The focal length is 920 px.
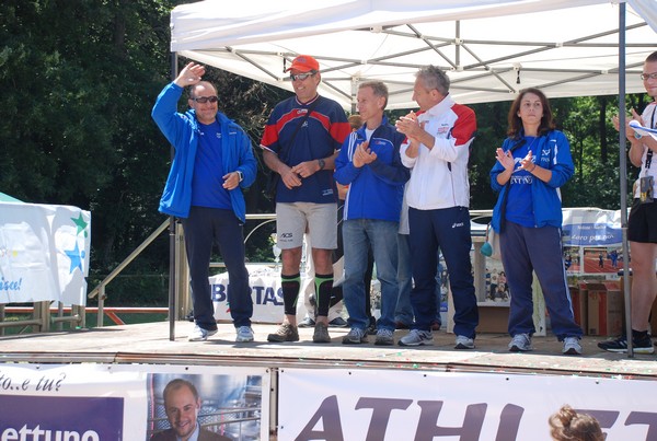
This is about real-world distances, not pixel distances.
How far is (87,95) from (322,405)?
21239 millimetres

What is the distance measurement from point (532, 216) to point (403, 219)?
105 centimetres

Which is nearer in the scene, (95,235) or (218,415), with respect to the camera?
(218,415)

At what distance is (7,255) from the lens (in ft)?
24.3

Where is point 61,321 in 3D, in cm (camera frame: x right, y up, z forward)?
(-241, -91, 827)

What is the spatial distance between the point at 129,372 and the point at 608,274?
4356 millimetres

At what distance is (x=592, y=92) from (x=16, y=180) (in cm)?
1778

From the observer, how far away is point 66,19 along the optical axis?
84.4 ft

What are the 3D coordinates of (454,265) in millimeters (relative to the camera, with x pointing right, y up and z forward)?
(804, -285, 5824)

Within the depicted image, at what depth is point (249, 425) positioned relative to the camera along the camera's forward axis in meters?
4.98

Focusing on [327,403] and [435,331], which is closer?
[327,403]

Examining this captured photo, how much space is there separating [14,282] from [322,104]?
3.06m

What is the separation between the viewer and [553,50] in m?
8.06

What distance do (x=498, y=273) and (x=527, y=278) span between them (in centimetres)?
201

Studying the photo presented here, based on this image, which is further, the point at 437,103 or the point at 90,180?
the point at 90,180

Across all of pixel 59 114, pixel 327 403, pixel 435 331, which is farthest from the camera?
pixel 59 114

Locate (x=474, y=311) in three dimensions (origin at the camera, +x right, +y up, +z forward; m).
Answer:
(0.92, -0.57, 5.78)

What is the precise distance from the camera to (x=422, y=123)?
5969mm

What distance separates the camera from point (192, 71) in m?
6.14

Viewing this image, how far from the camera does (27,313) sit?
22.3m

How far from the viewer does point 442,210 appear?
580cm

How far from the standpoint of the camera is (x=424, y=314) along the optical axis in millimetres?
5996

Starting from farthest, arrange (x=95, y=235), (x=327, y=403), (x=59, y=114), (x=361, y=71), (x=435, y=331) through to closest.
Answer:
(x=95, y=235)
(x=59, y=114)
(x=361, y=71)
(x=435, y=331)
(x=327, y=403)
